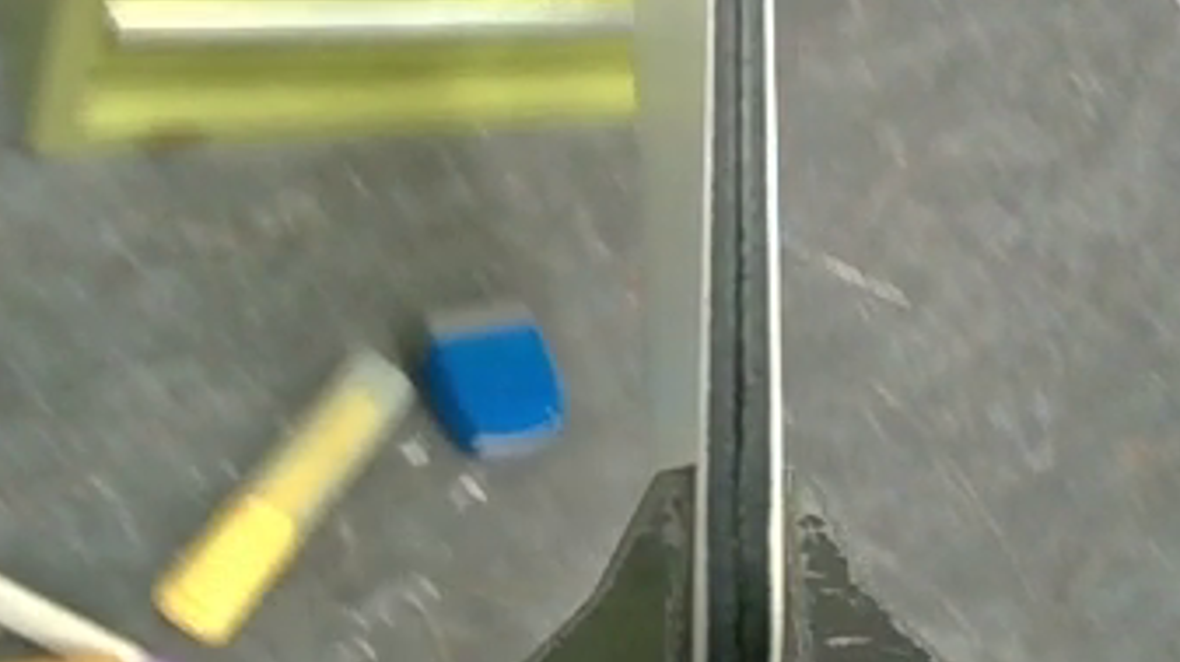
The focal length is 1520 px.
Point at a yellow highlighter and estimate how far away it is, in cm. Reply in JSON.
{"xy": [208, 593], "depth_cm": 46.3}
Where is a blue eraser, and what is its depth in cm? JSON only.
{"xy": [484, 373], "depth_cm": 54.6}
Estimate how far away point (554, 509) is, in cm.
55.6
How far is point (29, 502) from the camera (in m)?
0.467
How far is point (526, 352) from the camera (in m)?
0.558
